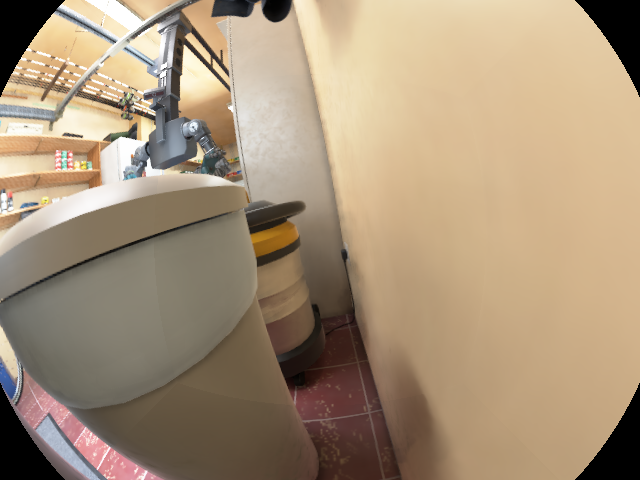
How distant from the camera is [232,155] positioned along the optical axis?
5850 mm

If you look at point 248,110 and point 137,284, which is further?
point 248,110

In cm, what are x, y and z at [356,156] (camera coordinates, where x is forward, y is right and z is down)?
(35.6, 6.6, -15.0)

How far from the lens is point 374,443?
0.360m

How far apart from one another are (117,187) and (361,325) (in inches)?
33.12

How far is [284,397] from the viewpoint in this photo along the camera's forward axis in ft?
0.802

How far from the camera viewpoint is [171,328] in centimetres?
10.0

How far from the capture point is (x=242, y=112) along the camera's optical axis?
79.3 cm

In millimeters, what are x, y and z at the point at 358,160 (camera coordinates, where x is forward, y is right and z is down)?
(348, 67, -139)

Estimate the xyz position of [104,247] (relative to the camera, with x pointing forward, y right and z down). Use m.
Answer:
(0.066, -0.108, 0.004)

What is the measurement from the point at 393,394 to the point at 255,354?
32.3 centimetres

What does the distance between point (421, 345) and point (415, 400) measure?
4.17 inches

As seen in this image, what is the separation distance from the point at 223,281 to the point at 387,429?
1.994ft

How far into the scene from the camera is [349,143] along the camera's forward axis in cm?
38.7

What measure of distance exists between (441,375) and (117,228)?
0.260 meters

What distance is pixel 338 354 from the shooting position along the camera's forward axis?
2.479ft

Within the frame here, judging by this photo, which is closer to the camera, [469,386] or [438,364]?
[469,386]

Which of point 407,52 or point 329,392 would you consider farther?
point 329,392

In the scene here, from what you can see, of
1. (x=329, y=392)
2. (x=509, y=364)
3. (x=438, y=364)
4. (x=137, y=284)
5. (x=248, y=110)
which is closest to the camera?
(x=509, y=364)

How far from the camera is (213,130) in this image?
430.2 centimetres

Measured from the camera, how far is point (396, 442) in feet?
1.004

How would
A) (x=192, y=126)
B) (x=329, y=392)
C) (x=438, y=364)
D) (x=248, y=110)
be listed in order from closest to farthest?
(x=438, y=364) < (x=329, y=392) < (x=248, y=110) < (x=192, y=126)

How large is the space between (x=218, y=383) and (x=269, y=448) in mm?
152
